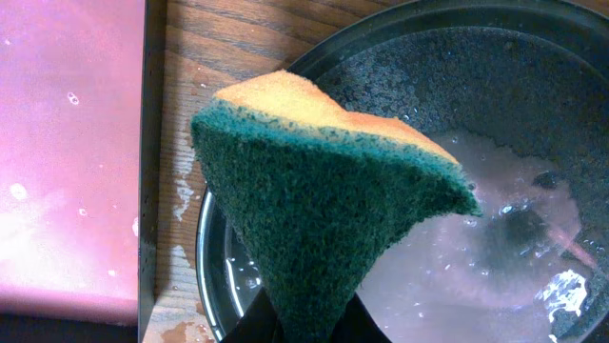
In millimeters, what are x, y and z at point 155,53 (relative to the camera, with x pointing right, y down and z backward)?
(-87, -69, -177)

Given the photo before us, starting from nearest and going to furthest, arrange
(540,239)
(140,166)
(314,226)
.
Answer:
(314,226)
(140,166)
(540,239)

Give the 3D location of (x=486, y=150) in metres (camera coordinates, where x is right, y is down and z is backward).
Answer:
(0.122, -0.015, -0.208)

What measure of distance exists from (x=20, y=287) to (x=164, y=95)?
0.185 meters

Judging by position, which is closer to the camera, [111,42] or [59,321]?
[111,42]

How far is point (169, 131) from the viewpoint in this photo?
205 mm

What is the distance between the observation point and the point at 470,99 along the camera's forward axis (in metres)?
0.195

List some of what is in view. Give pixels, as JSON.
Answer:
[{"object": "green-and-yellow sponge", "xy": [323, 191]}]

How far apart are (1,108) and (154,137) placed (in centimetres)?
9.7

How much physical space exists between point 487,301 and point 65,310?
333 mm

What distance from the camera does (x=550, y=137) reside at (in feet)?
0.673

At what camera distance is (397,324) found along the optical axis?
246 mm

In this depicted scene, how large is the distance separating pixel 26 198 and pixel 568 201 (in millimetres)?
382

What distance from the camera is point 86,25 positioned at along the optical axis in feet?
0.593

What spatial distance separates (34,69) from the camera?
0.187m

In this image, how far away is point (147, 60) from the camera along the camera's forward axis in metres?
0.168

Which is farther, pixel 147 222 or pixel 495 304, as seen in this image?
pixel 495 304

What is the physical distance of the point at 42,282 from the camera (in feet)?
0.753
